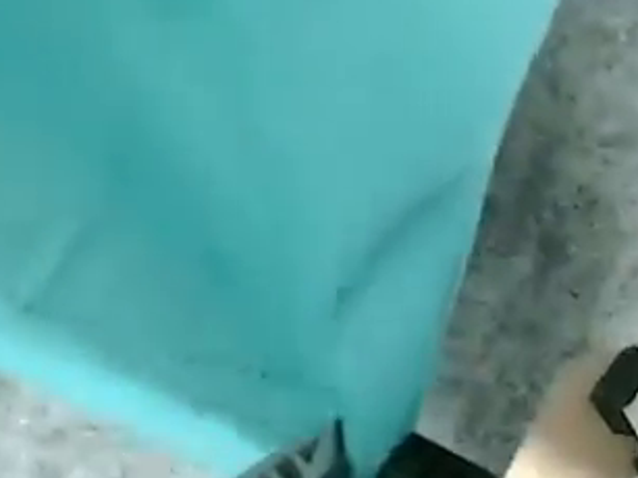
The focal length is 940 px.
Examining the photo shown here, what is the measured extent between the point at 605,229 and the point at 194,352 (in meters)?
0.069

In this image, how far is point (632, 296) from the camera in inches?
6.30

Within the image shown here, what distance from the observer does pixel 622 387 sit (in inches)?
6.46

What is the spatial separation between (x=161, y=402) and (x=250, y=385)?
0.60 inches

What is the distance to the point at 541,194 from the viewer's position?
146 mm

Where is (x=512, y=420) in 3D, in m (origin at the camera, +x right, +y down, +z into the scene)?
(0.036, 0.034, 0.173)

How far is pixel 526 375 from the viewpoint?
0.167 meters

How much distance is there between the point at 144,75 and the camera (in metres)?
0.121

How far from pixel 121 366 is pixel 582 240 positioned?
7.5 cm

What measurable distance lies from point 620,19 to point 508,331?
56 mm

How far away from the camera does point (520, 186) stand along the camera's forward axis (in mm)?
144

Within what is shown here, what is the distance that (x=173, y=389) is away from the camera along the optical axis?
14.8cm

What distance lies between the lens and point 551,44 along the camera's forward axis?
131mm

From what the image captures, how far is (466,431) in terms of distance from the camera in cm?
17.3

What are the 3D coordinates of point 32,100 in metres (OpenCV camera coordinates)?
(-0.035, -0.017, 0.123)

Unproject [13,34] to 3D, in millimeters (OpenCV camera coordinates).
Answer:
(-36, -24, 118)

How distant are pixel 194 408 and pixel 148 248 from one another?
30mm

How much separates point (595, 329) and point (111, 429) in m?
0.085
